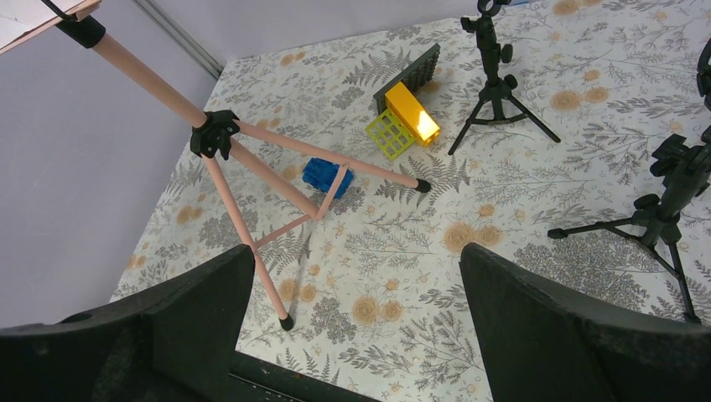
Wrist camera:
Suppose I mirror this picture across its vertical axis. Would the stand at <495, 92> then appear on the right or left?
left
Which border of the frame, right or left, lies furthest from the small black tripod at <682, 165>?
left
